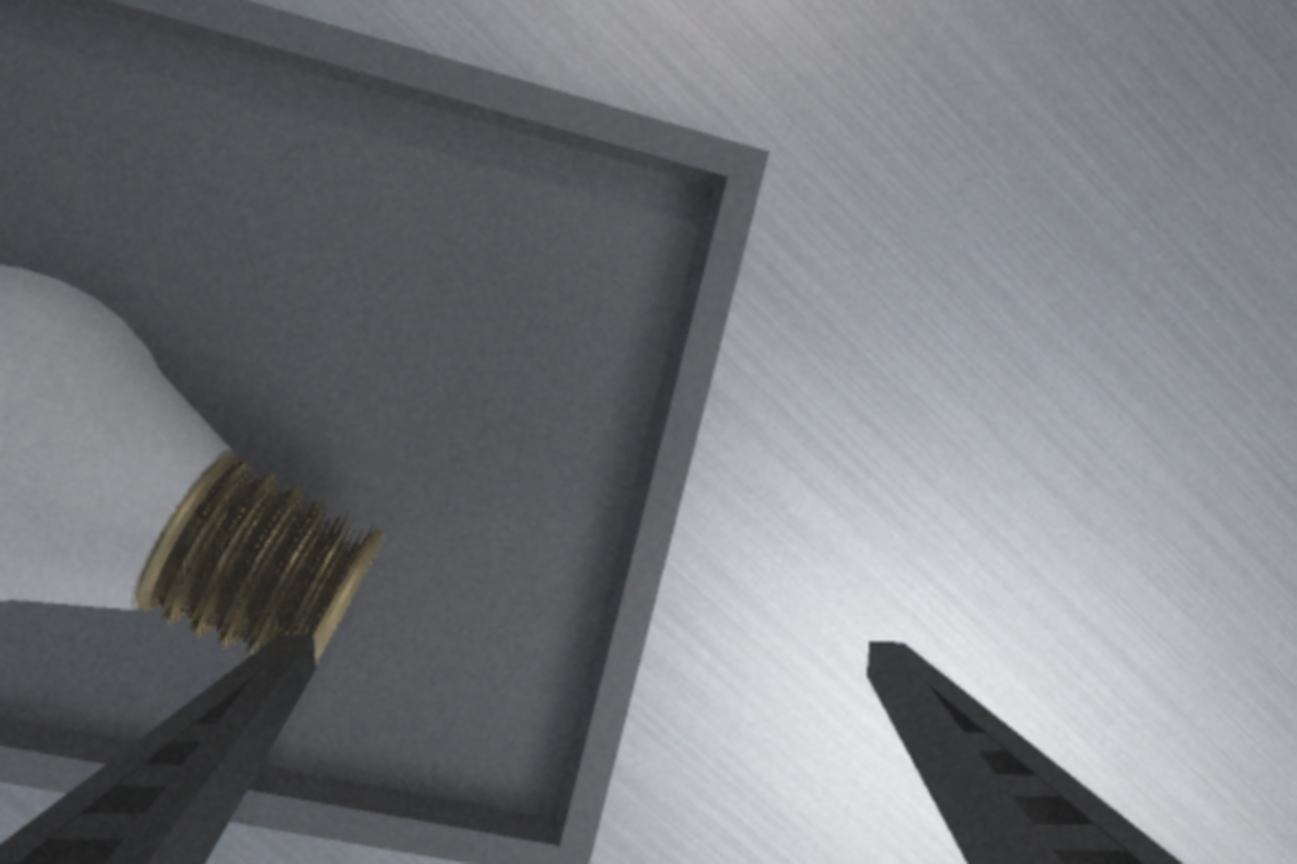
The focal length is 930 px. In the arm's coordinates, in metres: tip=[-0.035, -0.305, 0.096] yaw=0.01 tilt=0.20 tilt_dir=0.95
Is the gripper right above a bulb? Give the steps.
Bulb: pixel (88, 471)
Going straight down, the gripper lands at: (560, 569)
Gap right in the image ≈ -0.064 m
Gap up in the image ≈ 0.023 m
Image right, in the arm's axes = (cos(yaw), sin(yaw)) = (cos(0.01), sin(0.01)) = (1.000, 0.010)
Image up, in the arm's axes = (-sin(yaw), cos(yaw)) = (-0.010, 1.000)
Move = gap right * image right + gap up * image up = -0.064 * (1.000, 0.010) + 0.023 * (-0.010, 1.000) = (-0.064, 0.022) m
Target = tip + move = (-0.035, -0.305) + (-0.064, 0.022) = (-0.099, -0.283) m
Distance to move = sqrt((-0.064)^2 + 0.022^2) = 0.068 m
Lined up (within 0.02 m)? 0.068 >= 0.02, so no
